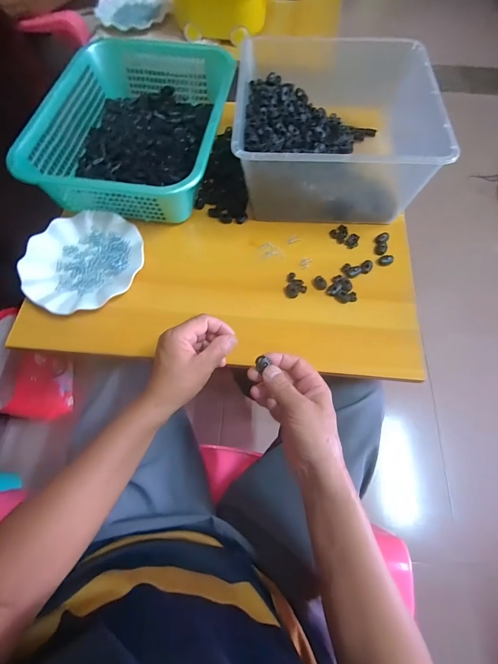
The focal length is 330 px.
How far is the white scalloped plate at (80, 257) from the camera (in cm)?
51.6
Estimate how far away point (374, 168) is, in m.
0.484
